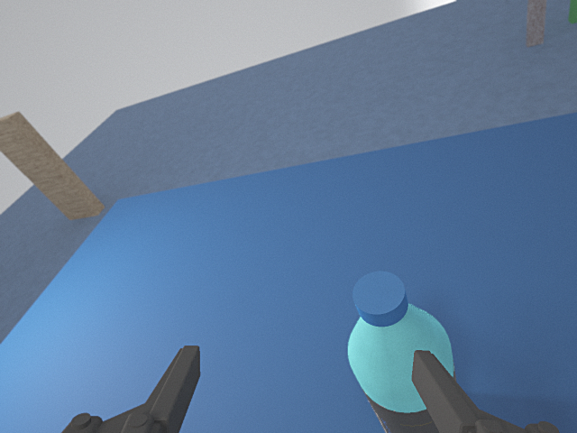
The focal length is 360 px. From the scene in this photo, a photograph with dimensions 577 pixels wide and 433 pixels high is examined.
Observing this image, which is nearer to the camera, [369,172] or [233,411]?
[233,411]

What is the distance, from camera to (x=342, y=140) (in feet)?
8.45

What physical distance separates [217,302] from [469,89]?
8.331 feet

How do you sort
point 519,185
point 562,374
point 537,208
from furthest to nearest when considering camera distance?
point 519,185, point 537,208, point 562,374

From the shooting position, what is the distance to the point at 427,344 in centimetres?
22.1

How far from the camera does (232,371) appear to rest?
454mm

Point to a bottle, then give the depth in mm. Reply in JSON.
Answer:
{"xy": [393, 352], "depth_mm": 216}

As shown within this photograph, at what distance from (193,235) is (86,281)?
239 mm

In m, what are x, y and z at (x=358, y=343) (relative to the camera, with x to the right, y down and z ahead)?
(0.046, 0.083, 0.235)

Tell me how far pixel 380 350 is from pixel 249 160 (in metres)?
2.72

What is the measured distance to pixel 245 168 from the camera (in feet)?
9.15

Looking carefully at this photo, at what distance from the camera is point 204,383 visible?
1.494 ft

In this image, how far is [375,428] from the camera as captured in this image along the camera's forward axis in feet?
1.15

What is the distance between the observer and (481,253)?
1.476ft

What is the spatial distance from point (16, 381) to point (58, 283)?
21.8 centimetres

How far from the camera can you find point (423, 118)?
94.72 inches

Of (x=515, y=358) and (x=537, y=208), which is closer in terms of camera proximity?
(x=515, y=358)

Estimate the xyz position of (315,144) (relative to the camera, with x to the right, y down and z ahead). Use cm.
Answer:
(20.3, -52.9, 266.4)
